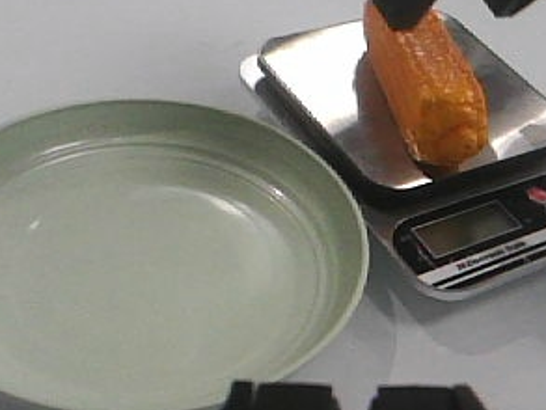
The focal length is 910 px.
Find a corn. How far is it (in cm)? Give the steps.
Pixel: (425, 77)
Opposite edges: (385, 94), (466, 59)
Span in pixels = sqrt((466 - 385)^2 + (94 - 59)^2) = 88 px
Physical span ≈ 4.3 cm
Depth = focal length * physical span / span in pixels = 910 * 4.3 / 88 = 44.5 cm
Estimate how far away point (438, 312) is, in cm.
43.4
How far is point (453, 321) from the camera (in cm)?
43.1
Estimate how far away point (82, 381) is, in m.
0.365
